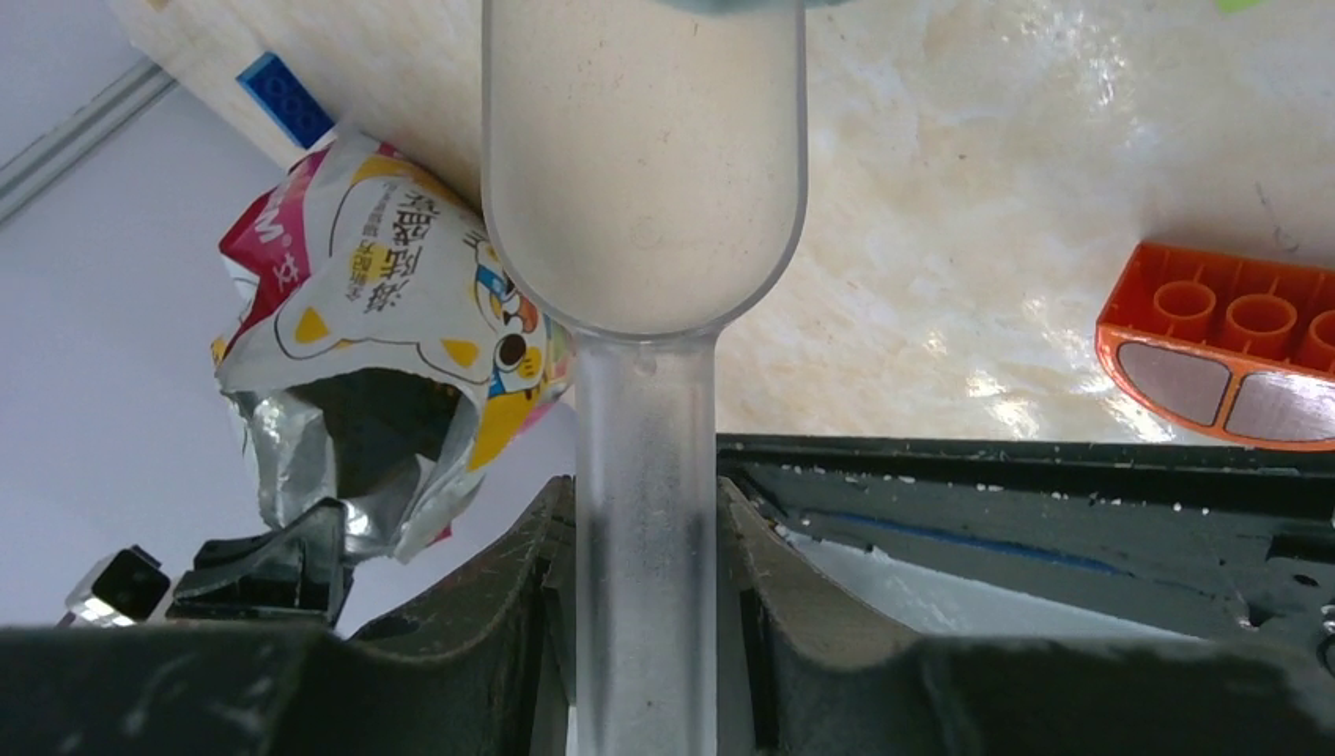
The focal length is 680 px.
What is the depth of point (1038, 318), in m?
0.240
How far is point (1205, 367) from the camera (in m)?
0.169
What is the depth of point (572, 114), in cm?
10.9
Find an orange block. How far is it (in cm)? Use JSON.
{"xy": [1216, 322], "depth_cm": 17.4}
